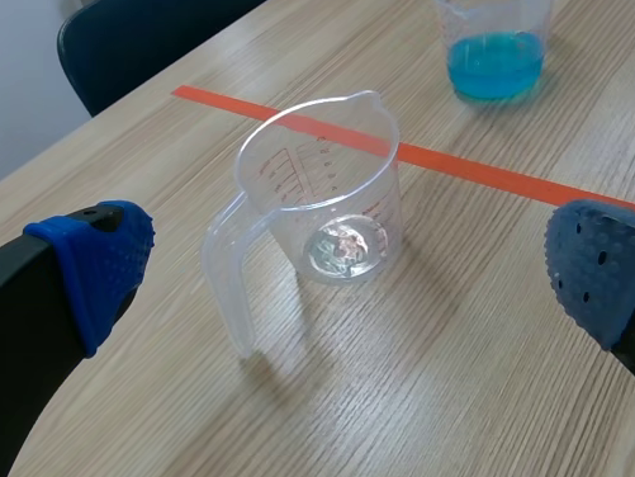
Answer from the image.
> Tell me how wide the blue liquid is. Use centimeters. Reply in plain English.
The physical width of the blue liquid comes out to 7.2 cm.
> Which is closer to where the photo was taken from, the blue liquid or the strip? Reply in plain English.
Between the blue liquid and the strip, the one more in the foreground is the strip.
